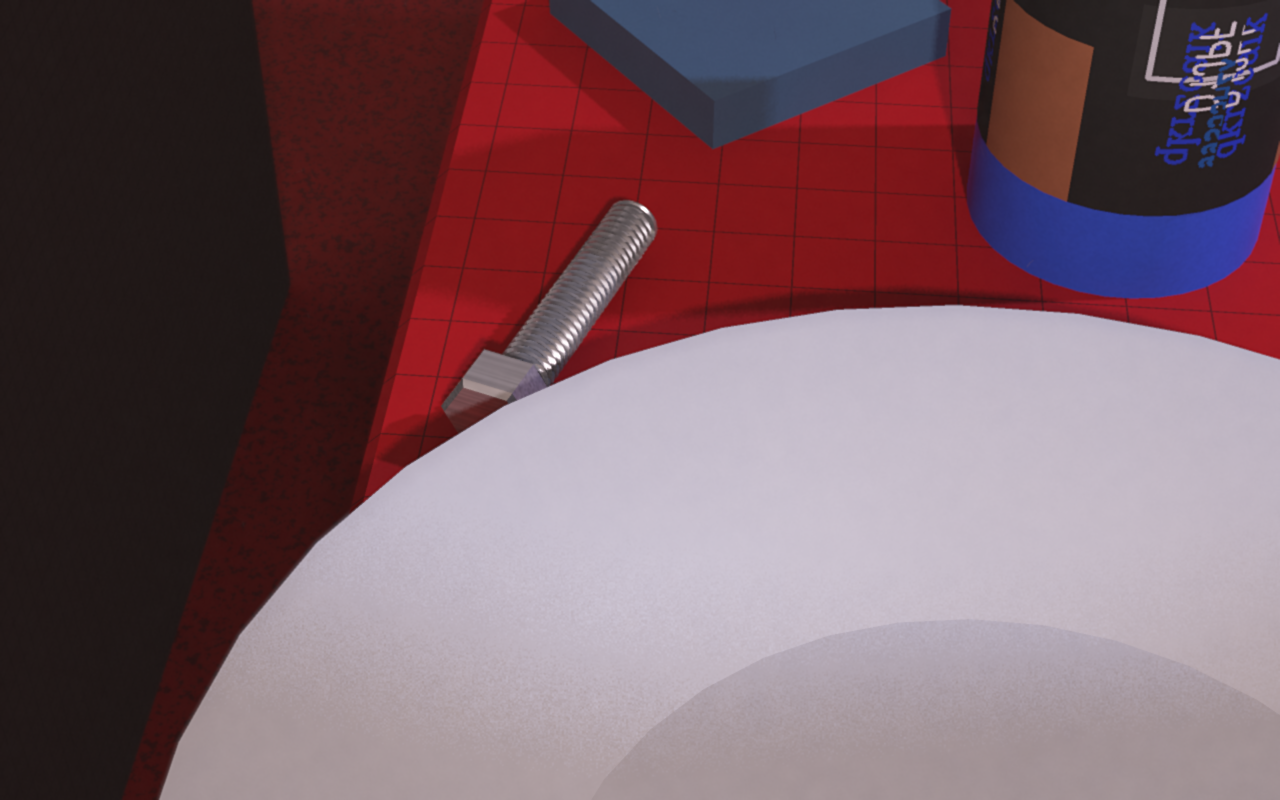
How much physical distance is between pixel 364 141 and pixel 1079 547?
130.2cm

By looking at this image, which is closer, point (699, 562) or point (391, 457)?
point (699, 562)

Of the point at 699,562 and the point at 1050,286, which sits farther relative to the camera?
the point at 1050,286

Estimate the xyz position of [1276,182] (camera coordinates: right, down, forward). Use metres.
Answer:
(0.099, -0.034, 0.332)

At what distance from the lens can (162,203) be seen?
1.100m

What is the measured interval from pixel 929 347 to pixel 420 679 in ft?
0.261

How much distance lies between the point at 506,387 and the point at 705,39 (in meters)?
0.092

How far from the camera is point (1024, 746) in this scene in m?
0.244

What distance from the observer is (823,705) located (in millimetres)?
249

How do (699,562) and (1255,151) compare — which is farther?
(1255,151)

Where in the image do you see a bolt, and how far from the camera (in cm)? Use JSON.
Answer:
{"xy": [556, 319], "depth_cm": 29.2}

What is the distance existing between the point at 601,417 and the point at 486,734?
0.146 feet

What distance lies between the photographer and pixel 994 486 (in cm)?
26.5

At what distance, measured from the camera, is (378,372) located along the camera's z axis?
133.9cm

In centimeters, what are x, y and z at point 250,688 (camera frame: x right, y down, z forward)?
(-4.2, 3.1, 22.8)

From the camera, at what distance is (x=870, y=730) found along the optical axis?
0.807 feet

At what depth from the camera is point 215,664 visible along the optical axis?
1161mm

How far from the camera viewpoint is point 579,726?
0.797 ft
